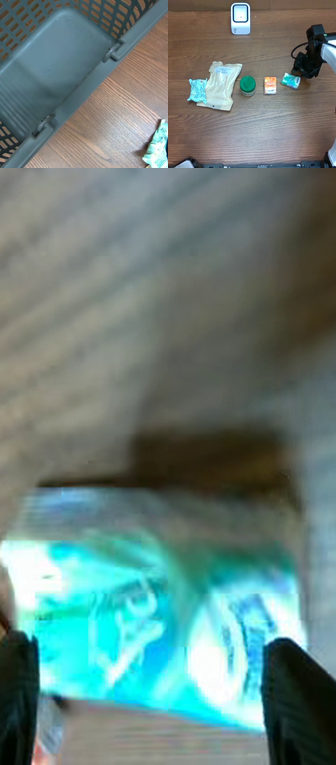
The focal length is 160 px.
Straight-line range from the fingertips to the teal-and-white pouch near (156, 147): 0.344 metres.
